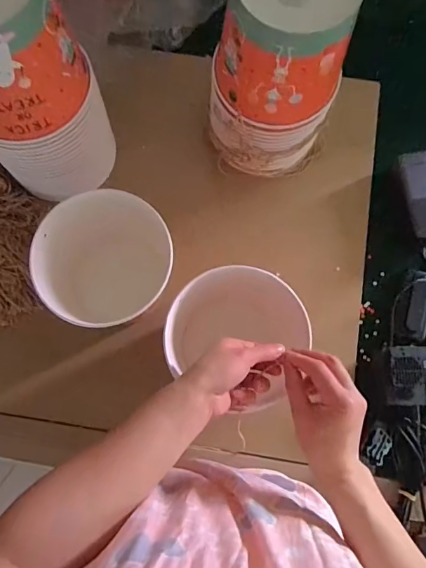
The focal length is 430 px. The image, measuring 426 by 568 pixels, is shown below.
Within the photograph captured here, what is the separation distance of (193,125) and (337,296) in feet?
1.37

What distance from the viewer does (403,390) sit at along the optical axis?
57.1 cm

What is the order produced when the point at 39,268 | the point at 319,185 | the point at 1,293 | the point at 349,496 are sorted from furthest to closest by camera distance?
the point at 319,185 → the point at 1,293 → the point at 39,268 → the point at 349,496

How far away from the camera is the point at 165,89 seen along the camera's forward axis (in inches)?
30.04

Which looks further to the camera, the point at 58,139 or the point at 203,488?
the point at 58,139

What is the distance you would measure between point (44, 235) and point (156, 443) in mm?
278

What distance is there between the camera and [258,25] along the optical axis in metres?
0.43

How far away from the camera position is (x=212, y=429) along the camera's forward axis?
0.60 m

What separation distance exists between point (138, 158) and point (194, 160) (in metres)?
0.11

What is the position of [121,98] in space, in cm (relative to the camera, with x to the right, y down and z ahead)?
(-16.0, -32.1, 74.9)

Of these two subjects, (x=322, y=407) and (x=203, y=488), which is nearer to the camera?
(x=322, y=407)

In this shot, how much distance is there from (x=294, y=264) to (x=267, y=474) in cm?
30.0

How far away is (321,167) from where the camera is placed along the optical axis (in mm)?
670

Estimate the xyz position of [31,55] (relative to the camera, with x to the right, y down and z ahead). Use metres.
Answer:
(-0.170, -0.214, 0.404)

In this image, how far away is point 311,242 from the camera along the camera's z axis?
0.66 meters

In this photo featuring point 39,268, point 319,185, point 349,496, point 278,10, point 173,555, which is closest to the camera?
point 173,555

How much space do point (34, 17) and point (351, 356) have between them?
1.754 feet

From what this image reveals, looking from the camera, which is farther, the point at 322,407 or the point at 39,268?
the point at 39,268

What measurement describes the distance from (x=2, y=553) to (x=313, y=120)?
0.56 metres

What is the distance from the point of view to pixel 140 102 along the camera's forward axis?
764 millimetres

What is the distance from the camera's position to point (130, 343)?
622mm

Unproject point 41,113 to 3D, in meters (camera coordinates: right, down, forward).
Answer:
(-0.184, -0.183, 0.461)

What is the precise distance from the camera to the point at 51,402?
63.6 cm
